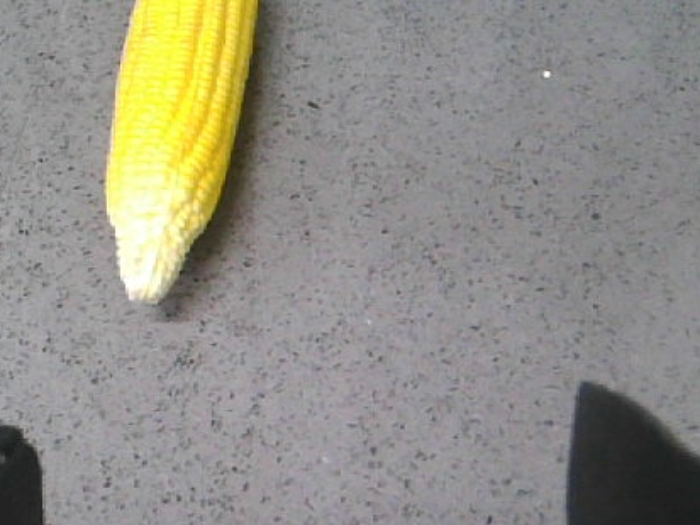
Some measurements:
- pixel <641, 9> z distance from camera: 40.8cm
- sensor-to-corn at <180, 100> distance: 30.2cm
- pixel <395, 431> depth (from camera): 27.9cm
